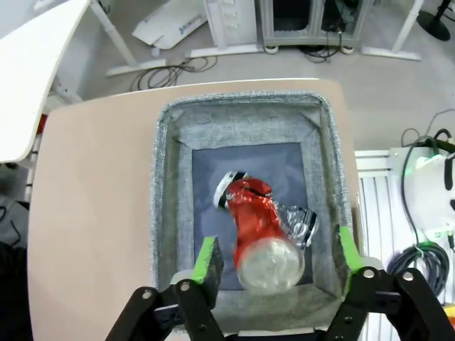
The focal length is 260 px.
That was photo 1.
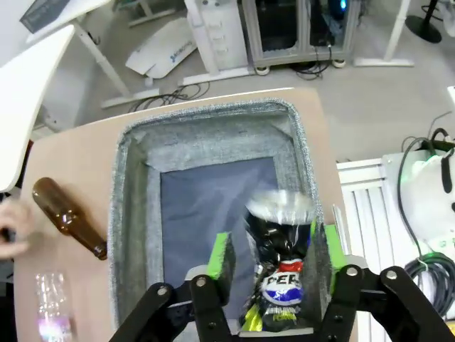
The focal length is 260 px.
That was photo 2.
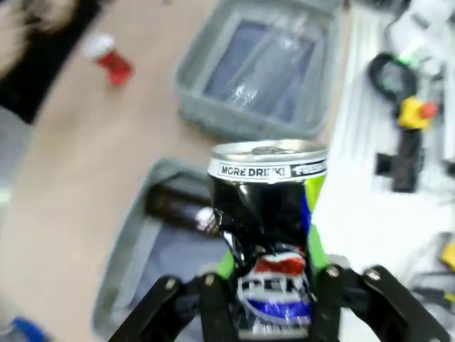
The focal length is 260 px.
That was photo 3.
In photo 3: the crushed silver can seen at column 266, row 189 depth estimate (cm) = 10.4
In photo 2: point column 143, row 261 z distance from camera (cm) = 31.6
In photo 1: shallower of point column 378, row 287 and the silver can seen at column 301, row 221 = point column 378, row 287
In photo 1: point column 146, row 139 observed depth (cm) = 41.2
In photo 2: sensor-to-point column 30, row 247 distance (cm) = 37.1
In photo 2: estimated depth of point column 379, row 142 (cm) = 119.4
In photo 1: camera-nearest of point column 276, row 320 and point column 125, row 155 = point column 276, row 320
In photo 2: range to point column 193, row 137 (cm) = 34.1
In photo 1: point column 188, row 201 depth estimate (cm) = 36.3
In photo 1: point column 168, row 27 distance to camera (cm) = 151.7
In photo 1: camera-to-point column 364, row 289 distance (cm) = 8.5
